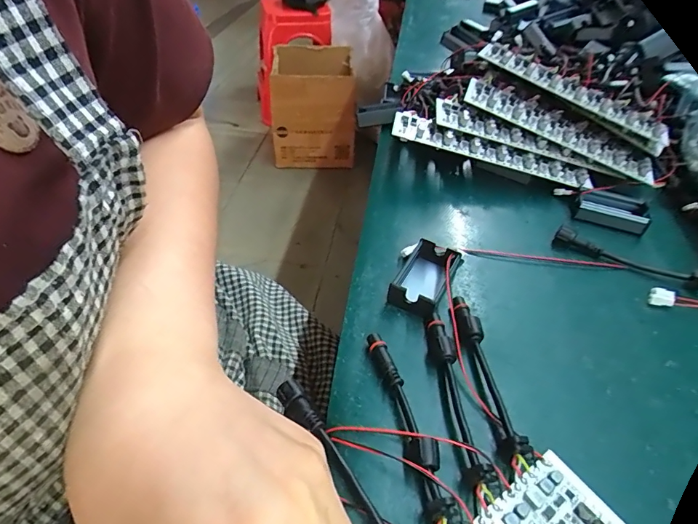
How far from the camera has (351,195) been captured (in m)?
1.522

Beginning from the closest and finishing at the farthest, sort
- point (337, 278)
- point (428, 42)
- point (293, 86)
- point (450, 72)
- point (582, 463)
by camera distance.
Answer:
point (582, 463) → point (450, 72) → point (428, 42) → point (337, 278) → point (293, 86)

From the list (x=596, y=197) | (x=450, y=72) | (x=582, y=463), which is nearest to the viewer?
(x=582, y=463)

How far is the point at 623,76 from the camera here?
0.466 metres

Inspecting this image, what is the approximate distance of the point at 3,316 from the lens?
10.2 cm

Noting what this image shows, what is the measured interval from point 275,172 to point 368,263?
1.444m

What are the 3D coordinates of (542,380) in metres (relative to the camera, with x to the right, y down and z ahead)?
(0.104, 0.064, 0.229)

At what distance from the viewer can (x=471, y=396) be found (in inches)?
8.80

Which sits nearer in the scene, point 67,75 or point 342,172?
point 67,75

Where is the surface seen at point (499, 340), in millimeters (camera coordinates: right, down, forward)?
(88, 46, 248)

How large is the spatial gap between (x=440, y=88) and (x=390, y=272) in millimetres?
254

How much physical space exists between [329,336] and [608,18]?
0.559 m

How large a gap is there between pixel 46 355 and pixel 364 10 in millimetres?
1763

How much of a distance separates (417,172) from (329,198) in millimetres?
1185

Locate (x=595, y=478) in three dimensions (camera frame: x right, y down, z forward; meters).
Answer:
(0.113, 0.099, 0.194)

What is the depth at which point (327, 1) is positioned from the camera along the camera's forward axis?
1691mm

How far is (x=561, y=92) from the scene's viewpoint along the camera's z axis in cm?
38.0

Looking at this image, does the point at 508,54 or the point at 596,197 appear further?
the point at 508,54

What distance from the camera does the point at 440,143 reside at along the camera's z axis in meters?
0.358

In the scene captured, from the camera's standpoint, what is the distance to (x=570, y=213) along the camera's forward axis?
13.54 inches

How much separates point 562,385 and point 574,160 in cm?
22.5

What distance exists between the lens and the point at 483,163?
1.201 ft

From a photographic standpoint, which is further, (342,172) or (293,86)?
(342,172)
